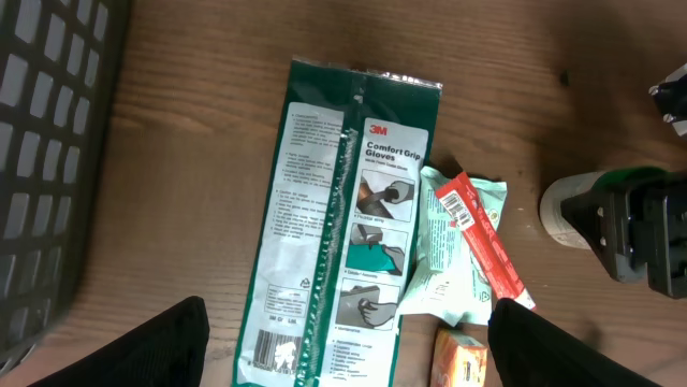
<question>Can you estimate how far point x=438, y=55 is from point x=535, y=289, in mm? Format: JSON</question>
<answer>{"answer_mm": 241}</answer>
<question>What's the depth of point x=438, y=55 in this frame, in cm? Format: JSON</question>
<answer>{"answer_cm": 33.5}</answer>
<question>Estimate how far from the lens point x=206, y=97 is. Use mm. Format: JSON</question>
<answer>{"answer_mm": 311}</answer>
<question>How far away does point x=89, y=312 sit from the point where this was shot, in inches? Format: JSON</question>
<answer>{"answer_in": 11.3}</answer>
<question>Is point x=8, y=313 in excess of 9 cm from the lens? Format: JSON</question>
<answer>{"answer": true}</answer>
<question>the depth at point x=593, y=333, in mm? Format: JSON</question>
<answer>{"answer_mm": 329}</answer>
